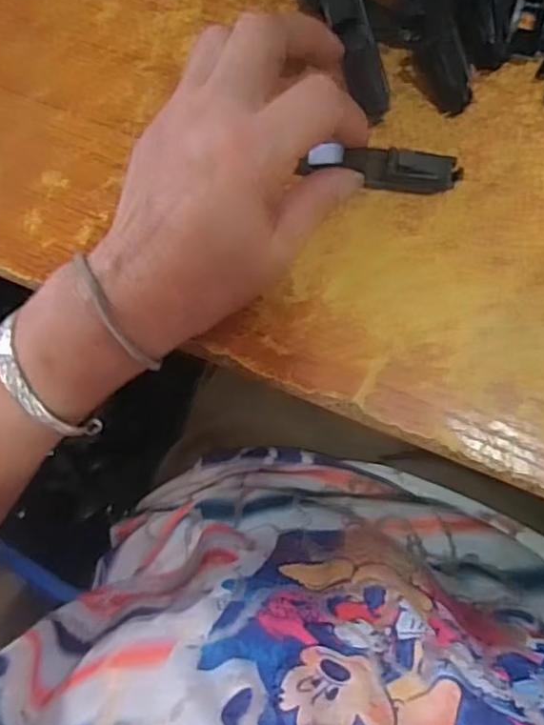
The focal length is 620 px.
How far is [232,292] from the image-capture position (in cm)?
25.6

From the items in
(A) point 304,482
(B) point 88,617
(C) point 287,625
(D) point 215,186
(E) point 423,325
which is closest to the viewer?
(D) point 215,186

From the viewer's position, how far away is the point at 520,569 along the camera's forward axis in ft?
1.15

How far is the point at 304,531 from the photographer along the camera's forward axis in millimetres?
357

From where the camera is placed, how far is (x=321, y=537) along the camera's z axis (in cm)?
34.7

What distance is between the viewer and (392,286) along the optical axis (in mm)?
294

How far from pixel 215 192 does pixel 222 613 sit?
0.17m

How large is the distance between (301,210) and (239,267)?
45 millimetres

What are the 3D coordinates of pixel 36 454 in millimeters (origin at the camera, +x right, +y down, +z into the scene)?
(-104, 40, 287)

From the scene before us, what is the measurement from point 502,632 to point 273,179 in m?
0.23

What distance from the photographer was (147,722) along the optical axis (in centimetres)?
22.0

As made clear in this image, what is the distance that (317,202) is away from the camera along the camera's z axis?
0.901 feet

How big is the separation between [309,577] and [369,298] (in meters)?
0.14

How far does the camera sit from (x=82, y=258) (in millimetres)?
261

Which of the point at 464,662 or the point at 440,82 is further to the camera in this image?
the point at 440,82

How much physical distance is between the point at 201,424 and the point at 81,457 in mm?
268

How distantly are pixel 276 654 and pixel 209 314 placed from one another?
0.429ft

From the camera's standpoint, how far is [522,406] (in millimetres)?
284

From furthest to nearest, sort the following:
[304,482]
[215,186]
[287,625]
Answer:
[304,482] → [287,625] → [215,186]

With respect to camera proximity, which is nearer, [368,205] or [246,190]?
[246,190]

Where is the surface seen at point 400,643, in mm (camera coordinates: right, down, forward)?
(50, 108, 251)

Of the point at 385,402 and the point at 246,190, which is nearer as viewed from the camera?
the point at 246,190

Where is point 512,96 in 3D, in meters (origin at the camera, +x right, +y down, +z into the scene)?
(0.119, -0.131, 0.293)
